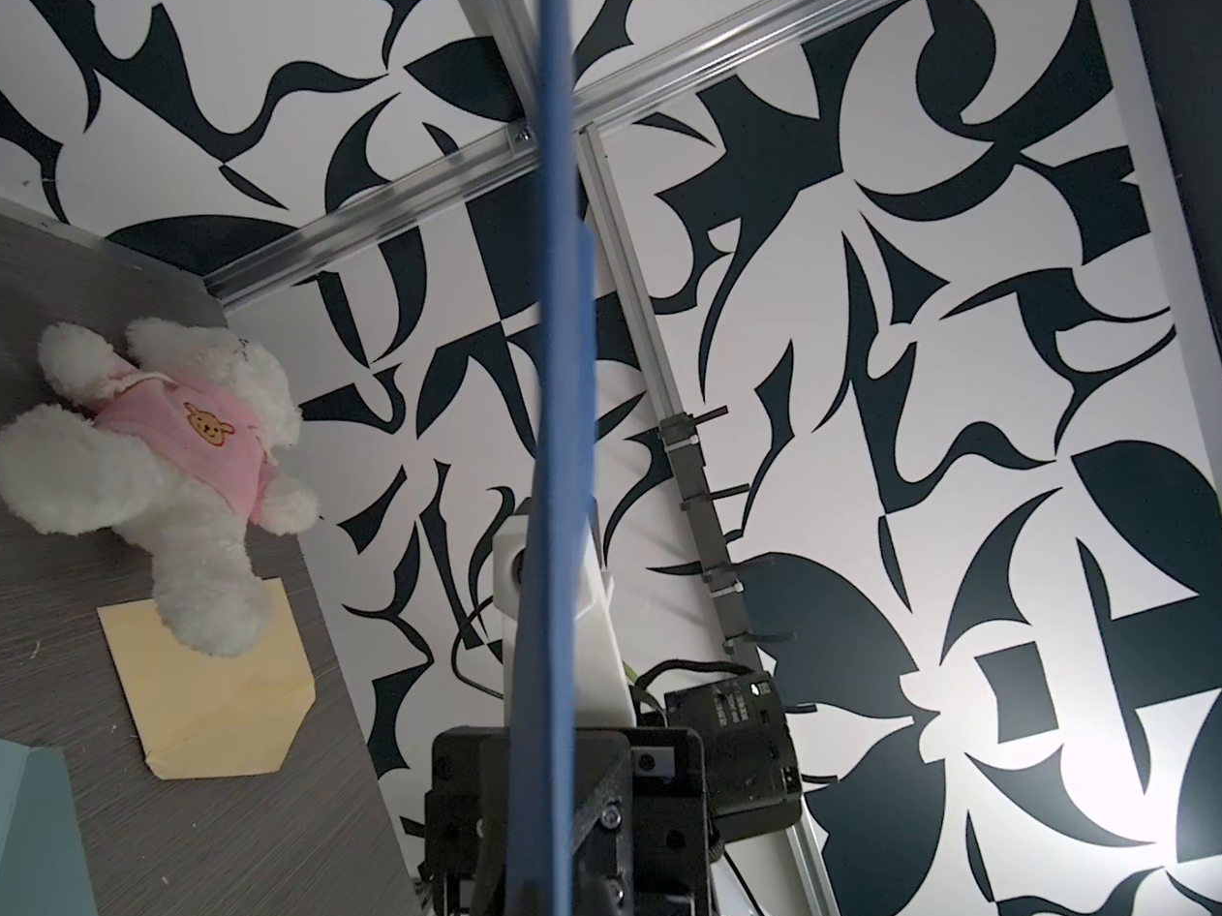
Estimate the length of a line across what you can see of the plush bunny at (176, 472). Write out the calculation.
True span ≈ 21.5 cm
Edge pixels: (40, 405), (297, 532)
Apparent span = √((297 − 40)² + (532 − 405)²) = 287 px
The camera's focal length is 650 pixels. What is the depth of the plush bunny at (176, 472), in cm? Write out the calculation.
Depth = focal length × true span / apparent span = 650 × 21.5 / 287 = 48.7 cm
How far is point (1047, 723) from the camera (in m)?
0.70
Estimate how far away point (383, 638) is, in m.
0.82
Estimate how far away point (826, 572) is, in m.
0.72
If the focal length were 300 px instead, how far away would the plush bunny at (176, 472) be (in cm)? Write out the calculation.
Depth = focal length × true span / apparent span = 300 × 21.5 / 287 = 22.5 cm
